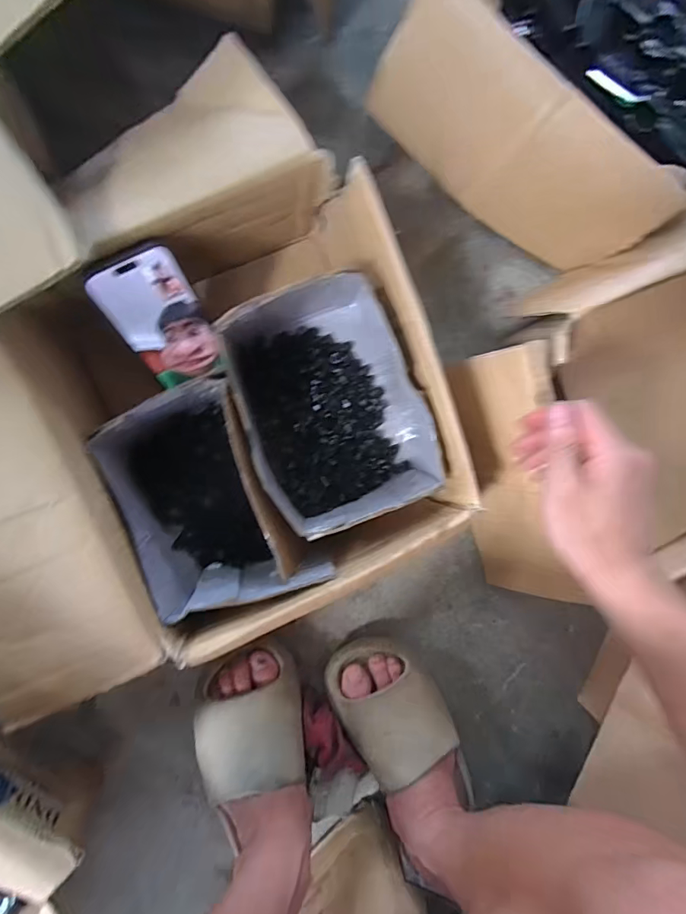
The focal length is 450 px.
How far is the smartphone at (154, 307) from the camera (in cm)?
39.8
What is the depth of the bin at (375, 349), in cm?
44.8
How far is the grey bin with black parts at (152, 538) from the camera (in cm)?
42.3
